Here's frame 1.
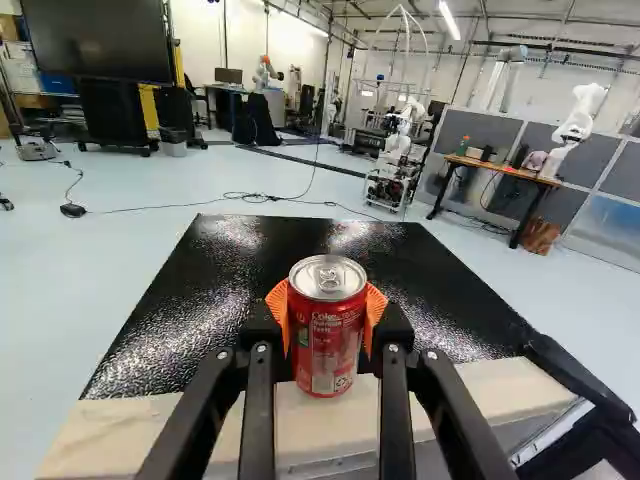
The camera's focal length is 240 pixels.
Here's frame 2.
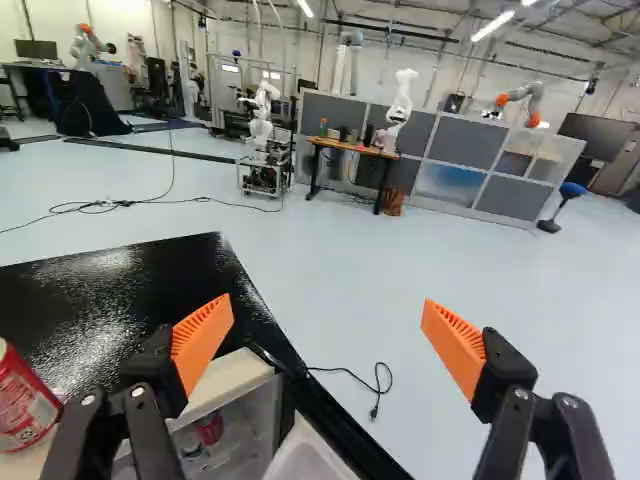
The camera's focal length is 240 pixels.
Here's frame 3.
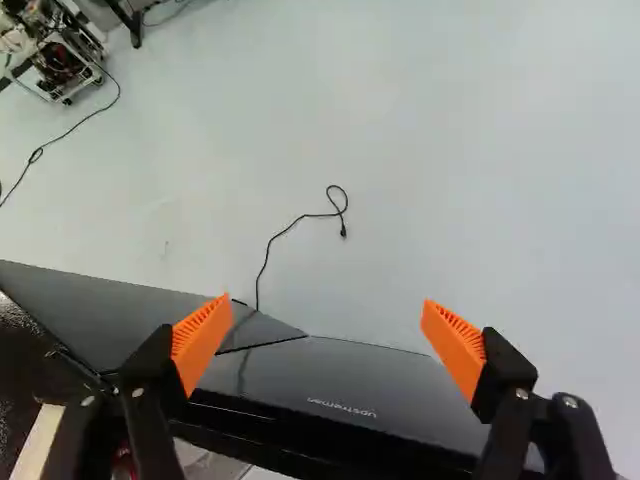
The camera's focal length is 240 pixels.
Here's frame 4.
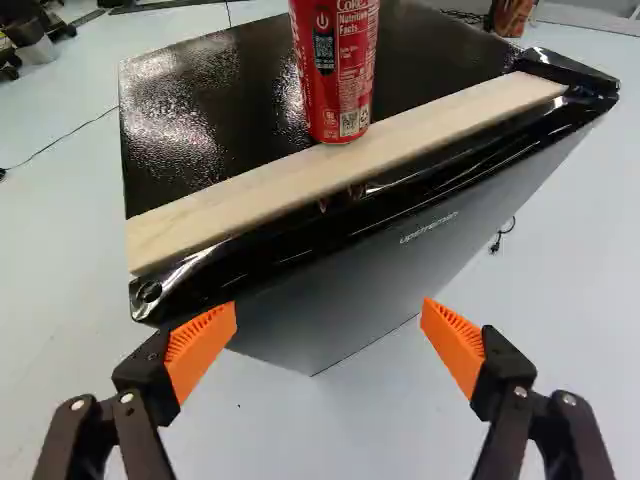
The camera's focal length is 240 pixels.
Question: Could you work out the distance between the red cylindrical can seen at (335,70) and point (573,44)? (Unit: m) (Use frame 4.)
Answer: Approximately 3.42 metres.

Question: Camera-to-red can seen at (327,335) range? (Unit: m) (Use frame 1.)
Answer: The camera is 0.16 metres from the red can seen at (327,335).

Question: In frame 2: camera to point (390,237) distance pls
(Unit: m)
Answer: 2.57 metres from the camera.

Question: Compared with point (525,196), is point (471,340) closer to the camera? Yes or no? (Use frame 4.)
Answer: yes

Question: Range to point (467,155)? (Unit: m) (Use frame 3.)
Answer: About 1.11 metres from the camera.

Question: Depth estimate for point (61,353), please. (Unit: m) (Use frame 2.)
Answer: I'd estimate 0.29 metres.

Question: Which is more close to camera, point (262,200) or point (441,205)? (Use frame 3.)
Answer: The nearer one is point (441,205).

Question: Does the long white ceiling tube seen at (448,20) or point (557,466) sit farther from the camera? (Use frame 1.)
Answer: The more distant is the long white ceiling tube seen at (448,20).

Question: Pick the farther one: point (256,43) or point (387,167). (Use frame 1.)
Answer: Point (256,43) is the more distant one.

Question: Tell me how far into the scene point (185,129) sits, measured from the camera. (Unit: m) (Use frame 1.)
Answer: It's 3.56 metres away.

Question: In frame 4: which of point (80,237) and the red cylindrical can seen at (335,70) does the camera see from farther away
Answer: Point (80,237), by depth.

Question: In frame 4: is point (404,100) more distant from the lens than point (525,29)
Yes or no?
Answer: no

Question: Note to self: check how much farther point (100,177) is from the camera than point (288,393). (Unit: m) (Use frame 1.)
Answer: 2.30 metres.

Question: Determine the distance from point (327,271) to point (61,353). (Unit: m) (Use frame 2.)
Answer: 1.62 metres or so.

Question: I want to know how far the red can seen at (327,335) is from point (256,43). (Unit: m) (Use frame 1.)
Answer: Around 8.11 metres.

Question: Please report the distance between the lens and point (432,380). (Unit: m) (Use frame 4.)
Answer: Approximately 0.82 metres.

